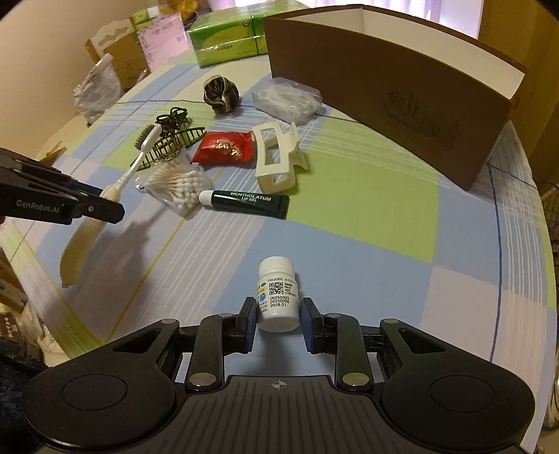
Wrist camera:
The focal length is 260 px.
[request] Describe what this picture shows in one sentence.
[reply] A black gripper reaches toward a small white bottle on a table with a striped cloth, with assorted small objects and an open cardboard box farther back.
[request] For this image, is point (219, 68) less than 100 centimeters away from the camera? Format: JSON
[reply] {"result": true}
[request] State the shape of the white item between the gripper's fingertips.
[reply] Roughly cylindrical, like a small bottle
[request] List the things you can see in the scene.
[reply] A white bottle, a cardboard box, a green and black marker-like item, a white clamp-like item, a red item, clear plastic packaging, a black hair clip, a green box and a striped tablecloth.
